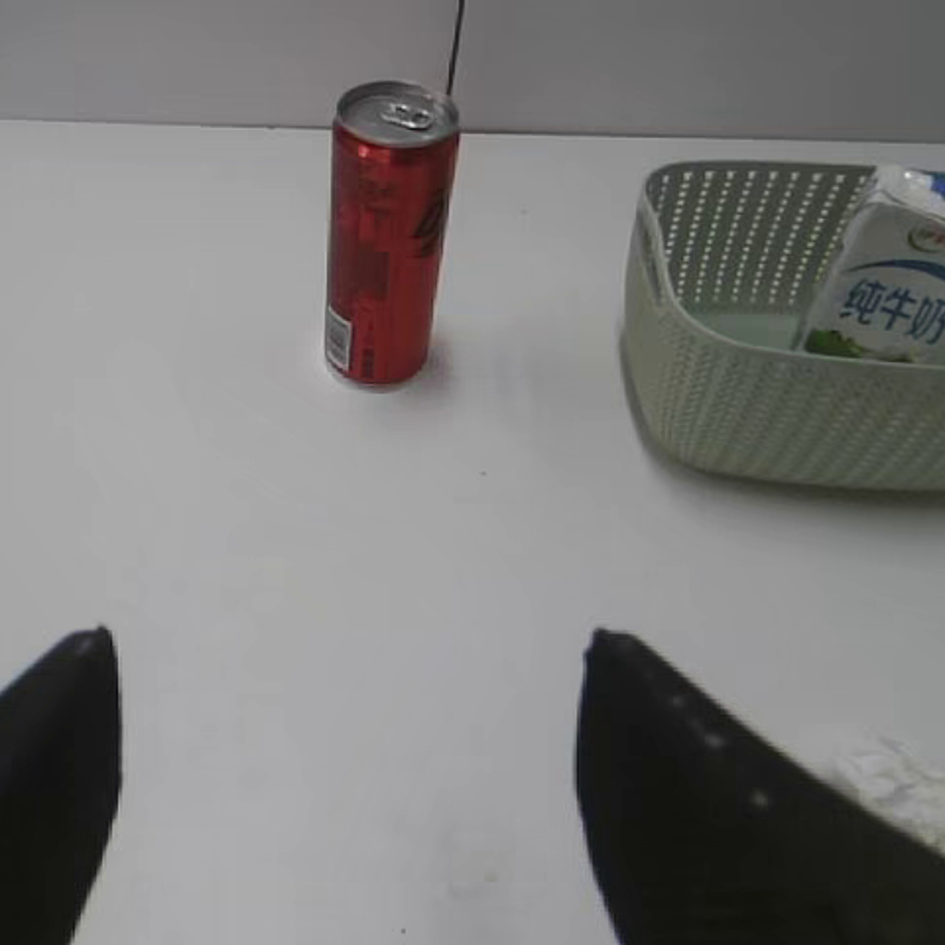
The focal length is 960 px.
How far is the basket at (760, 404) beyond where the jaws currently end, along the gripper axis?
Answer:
11.9 inches.
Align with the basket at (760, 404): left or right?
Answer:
Right.
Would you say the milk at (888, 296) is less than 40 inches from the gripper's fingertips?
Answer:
Yes.
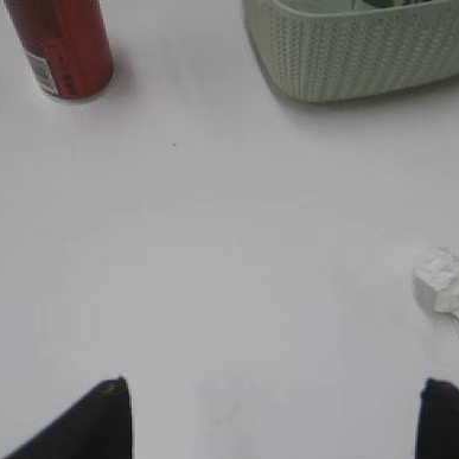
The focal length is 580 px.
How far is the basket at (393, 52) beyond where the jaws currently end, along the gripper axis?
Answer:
11.9 inches.
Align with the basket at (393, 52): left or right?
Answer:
Right.
